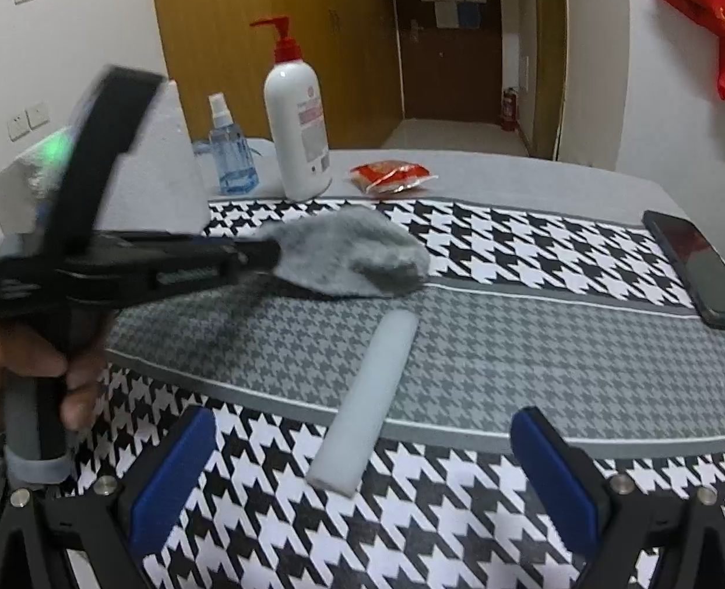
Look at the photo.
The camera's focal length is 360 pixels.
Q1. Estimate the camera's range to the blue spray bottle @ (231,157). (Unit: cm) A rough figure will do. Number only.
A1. 39

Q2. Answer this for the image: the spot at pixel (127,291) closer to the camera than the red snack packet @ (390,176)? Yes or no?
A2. yes

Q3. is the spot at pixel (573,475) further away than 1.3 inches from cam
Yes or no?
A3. yes

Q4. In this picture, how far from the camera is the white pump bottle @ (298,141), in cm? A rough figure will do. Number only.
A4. 33

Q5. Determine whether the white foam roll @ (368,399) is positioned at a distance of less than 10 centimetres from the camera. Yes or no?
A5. no

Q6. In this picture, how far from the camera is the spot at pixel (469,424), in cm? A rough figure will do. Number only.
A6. 16

